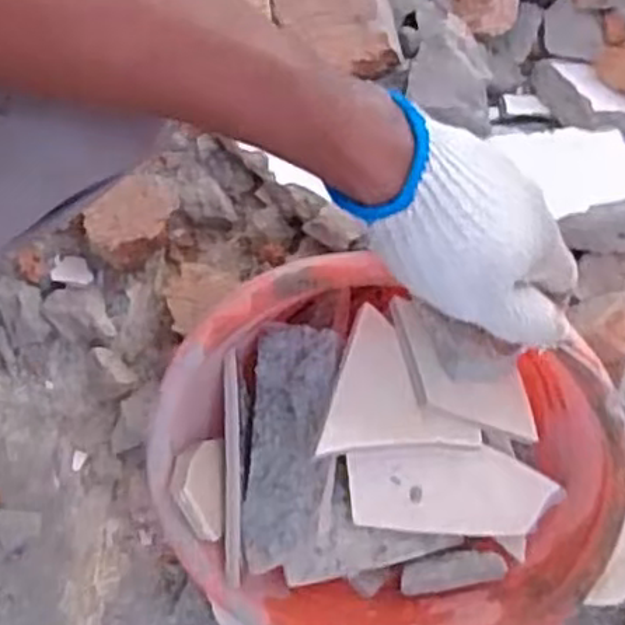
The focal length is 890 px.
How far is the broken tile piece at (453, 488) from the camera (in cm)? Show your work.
Edges: (347, 481), (558, 499)
True size: about 12.0 cm
Size in pixels = sqrt((558 - 347)^2 + (499 - 481)^2) = 212 px
Depth = focal length * true size / size in pixels = 890 * 12.0 / 212 = 50.4 cm
